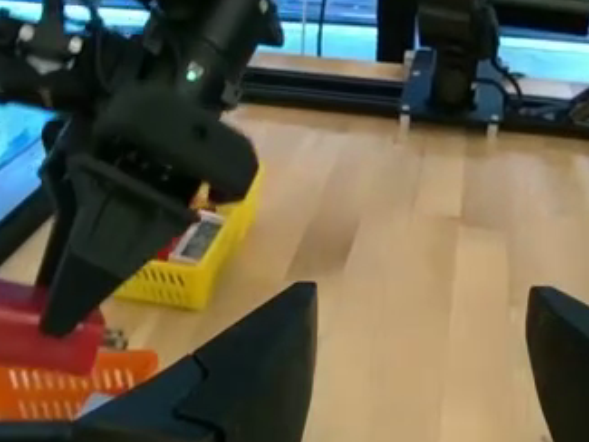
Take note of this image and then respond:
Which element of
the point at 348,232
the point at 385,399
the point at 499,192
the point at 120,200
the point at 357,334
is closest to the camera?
the point at 120,200

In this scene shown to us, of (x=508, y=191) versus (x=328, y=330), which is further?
(x=508, y=191)

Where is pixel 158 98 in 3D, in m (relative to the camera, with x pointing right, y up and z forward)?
(-0.051, 0.047, 0.230)

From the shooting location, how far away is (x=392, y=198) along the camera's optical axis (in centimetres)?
59.2

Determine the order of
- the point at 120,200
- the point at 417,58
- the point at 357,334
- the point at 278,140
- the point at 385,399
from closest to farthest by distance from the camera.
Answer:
the point at 120,200, the point at 385,399, the point at 357,334, the point at 278,140, the point at 417,58

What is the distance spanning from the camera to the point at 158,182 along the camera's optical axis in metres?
0.27

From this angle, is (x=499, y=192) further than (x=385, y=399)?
Yes

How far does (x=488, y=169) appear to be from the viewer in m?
0.63

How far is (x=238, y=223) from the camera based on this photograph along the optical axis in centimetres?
51.1

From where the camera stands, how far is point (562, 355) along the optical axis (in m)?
0.09

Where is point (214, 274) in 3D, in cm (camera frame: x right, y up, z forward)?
(-6.2, -4.2, 48.2)

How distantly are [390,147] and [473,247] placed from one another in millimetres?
194

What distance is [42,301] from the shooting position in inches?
11.38

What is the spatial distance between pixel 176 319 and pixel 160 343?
2.4 centimetres

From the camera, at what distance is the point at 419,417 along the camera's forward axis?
0.39 metres

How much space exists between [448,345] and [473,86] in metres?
0.38

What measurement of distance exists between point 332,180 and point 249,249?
0.14m

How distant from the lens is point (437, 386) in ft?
1.33

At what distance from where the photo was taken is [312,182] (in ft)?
2.03

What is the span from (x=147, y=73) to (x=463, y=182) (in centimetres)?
40.1

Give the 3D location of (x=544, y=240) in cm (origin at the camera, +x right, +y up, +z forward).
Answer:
(23.5, -1.8, 52.7)

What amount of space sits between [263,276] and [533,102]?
1.408 feet

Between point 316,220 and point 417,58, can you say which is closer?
point 316,220
